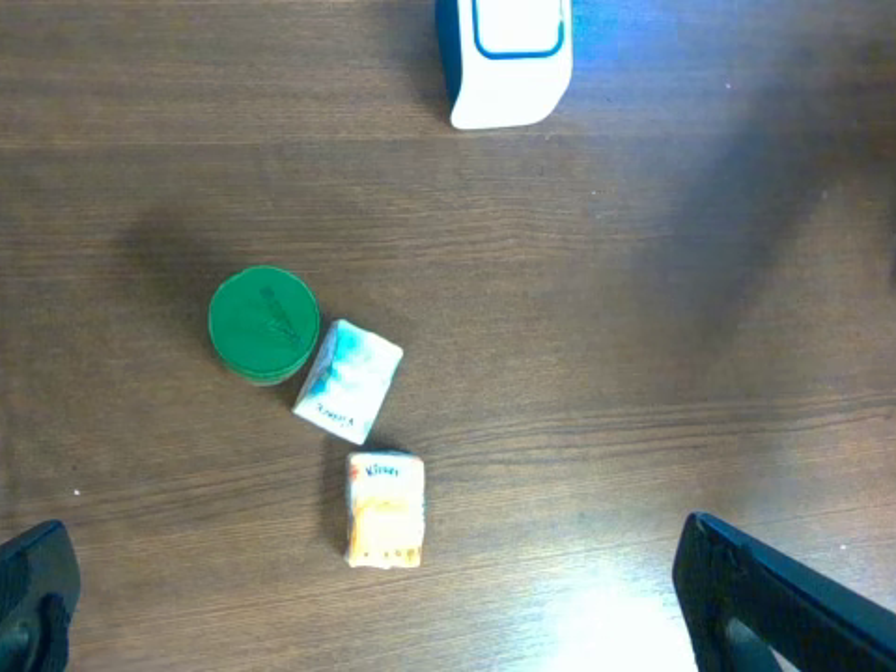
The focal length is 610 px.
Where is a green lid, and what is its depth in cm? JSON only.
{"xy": [264, 316], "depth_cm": 36.3}
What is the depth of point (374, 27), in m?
0.501
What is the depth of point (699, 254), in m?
0.531
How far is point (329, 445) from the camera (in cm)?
44.0
